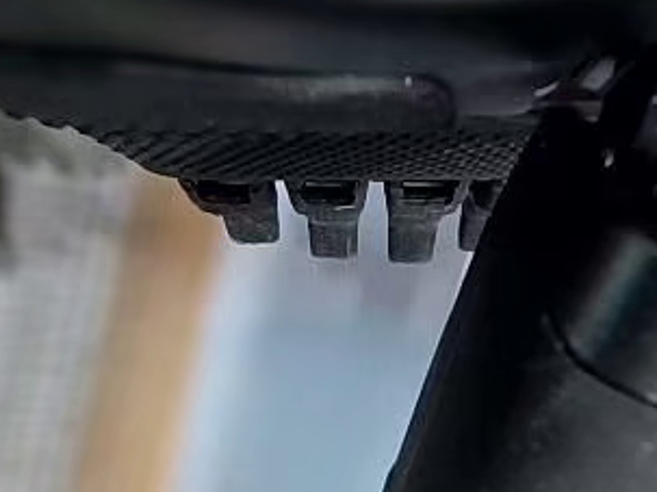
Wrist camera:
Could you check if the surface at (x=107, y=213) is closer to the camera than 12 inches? No
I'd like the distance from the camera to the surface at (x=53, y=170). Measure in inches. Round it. 24 inches
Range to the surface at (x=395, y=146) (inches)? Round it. 3 inches
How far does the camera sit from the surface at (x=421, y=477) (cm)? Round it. 7 centimetres
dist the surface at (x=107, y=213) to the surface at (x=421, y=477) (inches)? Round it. 25 inches
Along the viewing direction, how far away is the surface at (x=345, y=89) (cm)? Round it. 6 centimetres
